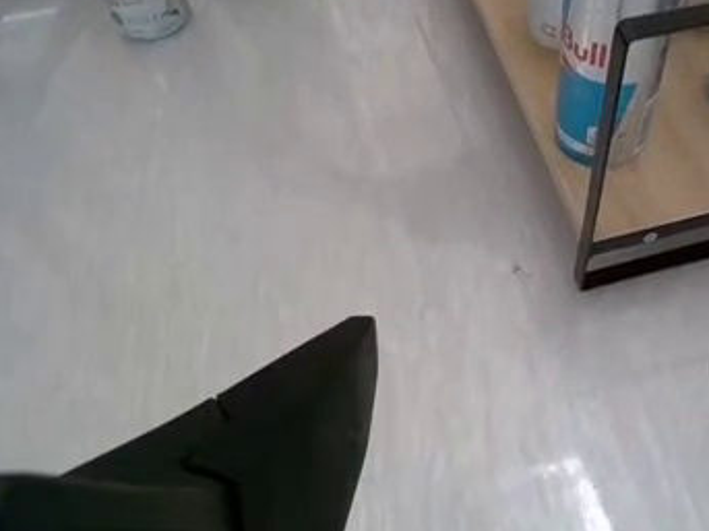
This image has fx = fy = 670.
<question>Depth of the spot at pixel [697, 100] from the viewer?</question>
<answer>Roughly 36.1 centimetres.</answer>
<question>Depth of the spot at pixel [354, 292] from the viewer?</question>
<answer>Roughly 39.0 centimetres.</answer>
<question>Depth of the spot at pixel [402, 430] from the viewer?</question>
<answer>Roughly 34.2 centimetres.</answer>
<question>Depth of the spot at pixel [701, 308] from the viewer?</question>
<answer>Roughly 34.3 centimetres.</answer>
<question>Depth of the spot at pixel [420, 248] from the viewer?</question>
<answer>Roughly 39.8 centimetres.</answer>
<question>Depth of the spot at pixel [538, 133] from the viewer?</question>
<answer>Roughly 37.1 centimetres.</answer>
